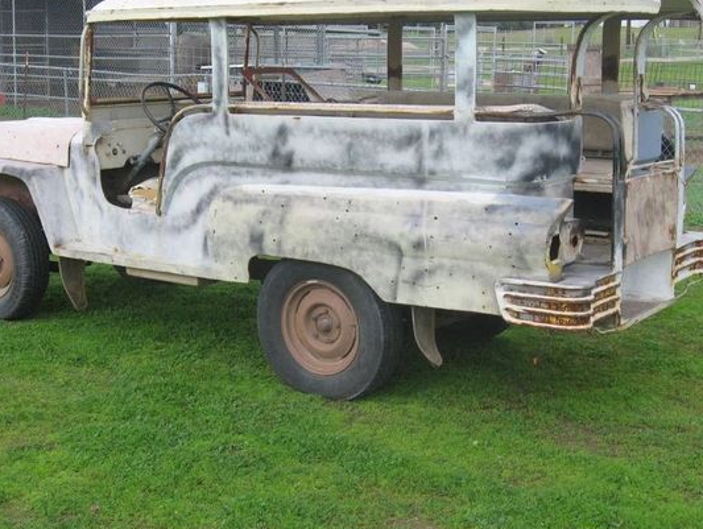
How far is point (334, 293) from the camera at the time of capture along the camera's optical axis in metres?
6.02

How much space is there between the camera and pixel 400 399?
6.15m

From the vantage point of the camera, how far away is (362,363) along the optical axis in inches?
234

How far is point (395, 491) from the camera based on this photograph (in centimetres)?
500

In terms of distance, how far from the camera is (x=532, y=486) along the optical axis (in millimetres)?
5065

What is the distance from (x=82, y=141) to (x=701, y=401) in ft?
13.1

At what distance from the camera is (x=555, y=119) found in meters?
5.43

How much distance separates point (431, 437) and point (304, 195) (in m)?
1.41

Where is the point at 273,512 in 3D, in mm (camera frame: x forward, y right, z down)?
(4731, -329, 1047)

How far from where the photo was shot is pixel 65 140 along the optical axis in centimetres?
705

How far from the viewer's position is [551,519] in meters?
4.70

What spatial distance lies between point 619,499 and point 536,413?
1101 mm

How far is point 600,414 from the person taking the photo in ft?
19.7

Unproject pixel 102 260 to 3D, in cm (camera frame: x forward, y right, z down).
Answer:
(694, -155, -2)

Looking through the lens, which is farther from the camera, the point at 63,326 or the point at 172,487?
the point at 63,326

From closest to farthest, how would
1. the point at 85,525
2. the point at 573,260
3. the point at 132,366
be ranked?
the point at 85,525 → the point at 573,260 → the point at 132,366

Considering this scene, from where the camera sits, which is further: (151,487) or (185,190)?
(185,190)

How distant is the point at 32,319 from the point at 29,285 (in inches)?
13.3

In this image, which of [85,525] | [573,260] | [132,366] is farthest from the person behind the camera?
[132,366]

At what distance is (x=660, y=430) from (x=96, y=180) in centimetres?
365

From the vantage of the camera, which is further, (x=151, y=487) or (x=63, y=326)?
(x=63, y=326)

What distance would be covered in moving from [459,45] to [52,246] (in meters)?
3.14

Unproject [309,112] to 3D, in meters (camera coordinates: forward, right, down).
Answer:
(5.96, -0.23, -0.81)
